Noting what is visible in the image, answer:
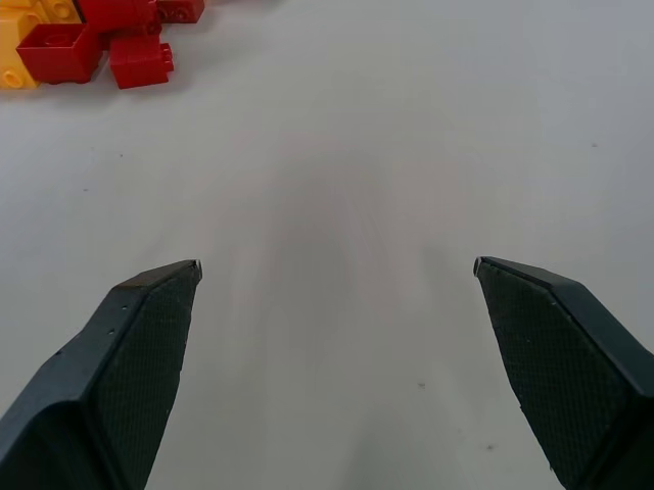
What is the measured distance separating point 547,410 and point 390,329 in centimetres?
6.8

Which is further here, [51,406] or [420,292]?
[420,292]

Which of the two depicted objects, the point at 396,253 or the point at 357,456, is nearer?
the point at 357,456

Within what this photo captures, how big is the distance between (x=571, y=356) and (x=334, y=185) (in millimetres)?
127

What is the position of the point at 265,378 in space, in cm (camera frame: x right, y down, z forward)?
(-1.7, 4.2, 12.5)

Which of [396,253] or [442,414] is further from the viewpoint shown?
[396,253]

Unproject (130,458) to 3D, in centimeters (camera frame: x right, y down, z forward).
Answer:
(-3.0, 3.4, 6.4)

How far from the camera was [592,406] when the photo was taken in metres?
0.06

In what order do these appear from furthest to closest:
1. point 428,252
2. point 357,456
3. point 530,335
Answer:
point 428,252
point 357,456
point 530,335

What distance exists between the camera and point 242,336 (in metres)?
0.13

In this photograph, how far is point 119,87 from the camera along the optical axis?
225 mm

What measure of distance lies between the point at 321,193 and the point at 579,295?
0.12 metres

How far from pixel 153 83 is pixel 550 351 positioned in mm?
236

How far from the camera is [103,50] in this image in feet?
0.80

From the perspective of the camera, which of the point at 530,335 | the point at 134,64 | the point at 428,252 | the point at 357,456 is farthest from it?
the point at 134,64

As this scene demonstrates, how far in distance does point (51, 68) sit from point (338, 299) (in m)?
0.20

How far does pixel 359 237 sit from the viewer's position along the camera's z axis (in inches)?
6.42

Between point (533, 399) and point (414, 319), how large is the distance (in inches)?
2.55

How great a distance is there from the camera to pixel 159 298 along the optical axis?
0.08 metres

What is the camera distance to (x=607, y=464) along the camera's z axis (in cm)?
6.0

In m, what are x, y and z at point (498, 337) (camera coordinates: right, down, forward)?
(0.040, 0.021, 0.092)

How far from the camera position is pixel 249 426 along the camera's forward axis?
0.11 metres

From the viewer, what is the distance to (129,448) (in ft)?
0.21
